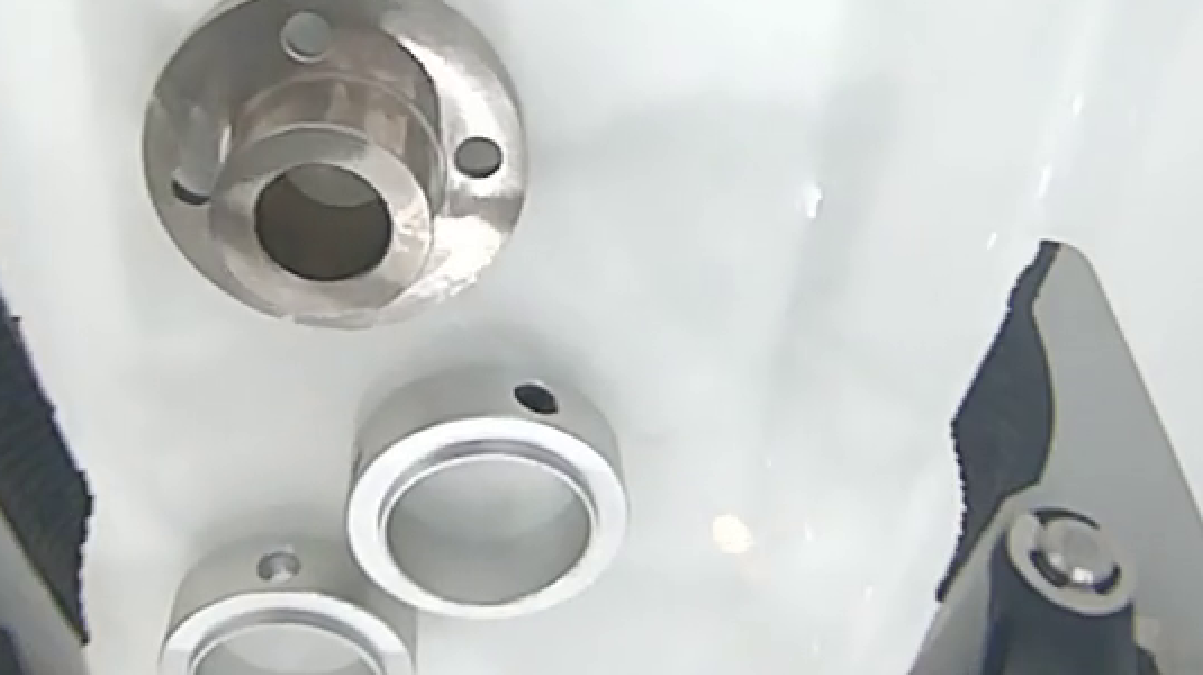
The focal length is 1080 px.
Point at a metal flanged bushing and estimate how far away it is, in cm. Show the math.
Position in the image: (333, 167)
Edge pixels: (145, 149), (522, 149)
Span in pixels = 522 - 145 = 377 px
Actual span: about 5.5 cm
Depth = focal length * actual span / span in pixels = 1080 * 5.5 / 377 = 15.8 cm
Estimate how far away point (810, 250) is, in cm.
17.8
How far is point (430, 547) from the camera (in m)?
0.20
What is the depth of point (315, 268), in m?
0.15
